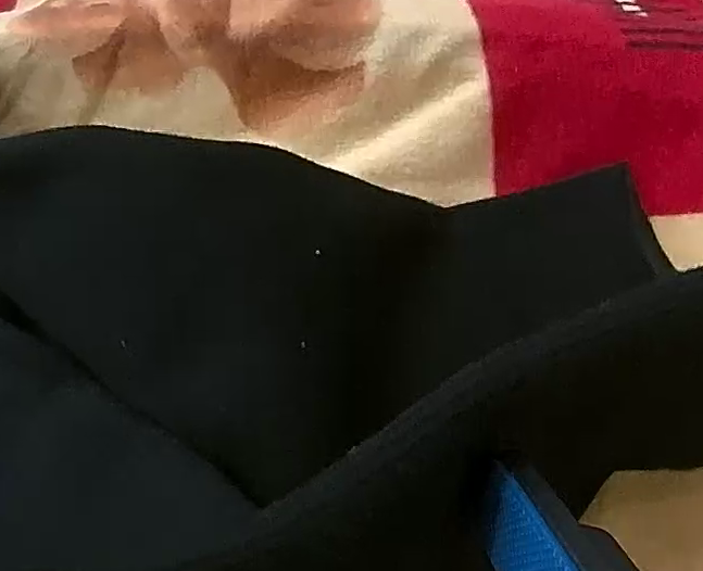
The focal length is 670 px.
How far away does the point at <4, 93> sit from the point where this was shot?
Around 300 mm.
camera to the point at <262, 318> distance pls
Around 193 mm.
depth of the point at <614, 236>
Around 253 mm.
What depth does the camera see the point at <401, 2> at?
Around 284 mm.
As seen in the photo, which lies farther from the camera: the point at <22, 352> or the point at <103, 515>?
The point at <22, 352>.
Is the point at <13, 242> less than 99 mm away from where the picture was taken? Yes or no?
No.
